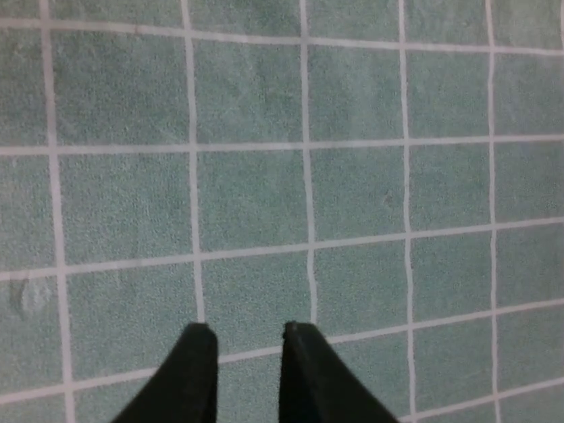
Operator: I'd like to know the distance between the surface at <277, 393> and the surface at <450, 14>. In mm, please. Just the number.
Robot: 178
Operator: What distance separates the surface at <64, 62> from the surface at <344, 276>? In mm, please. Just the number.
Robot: 137
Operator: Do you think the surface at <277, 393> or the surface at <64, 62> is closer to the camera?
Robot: surface at <64, 62>
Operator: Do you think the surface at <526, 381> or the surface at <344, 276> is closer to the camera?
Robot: surface at <344, 276>
